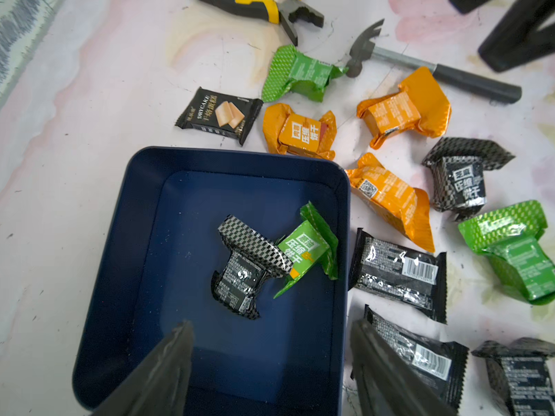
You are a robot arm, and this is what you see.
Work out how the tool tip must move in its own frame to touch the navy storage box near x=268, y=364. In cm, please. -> The move that takes the tool tip to the navy storage box near x=268, y=364, in its own frame, is 0.3 cm left, 12.0 cm down and 5.9 cm forward.
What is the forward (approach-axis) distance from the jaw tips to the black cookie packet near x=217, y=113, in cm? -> The approach-axis offset between the TCP and the black cookie packet near x=217, y=113 is 20.2 cm.
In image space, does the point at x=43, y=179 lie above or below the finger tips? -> In the image, the point at x=43, y=179 is above the finger tips.
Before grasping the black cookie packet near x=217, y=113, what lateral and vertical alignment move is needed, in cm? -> Lining the jaws up with the black cookie packet near x=217, y=113 requires a translation of 5.8 cm left and 5.5 cm up.
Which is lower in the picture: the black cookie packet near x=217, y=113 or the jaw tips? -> In the picture, the jaw tips appear lower than the black cookie packet near x=217, y=113.
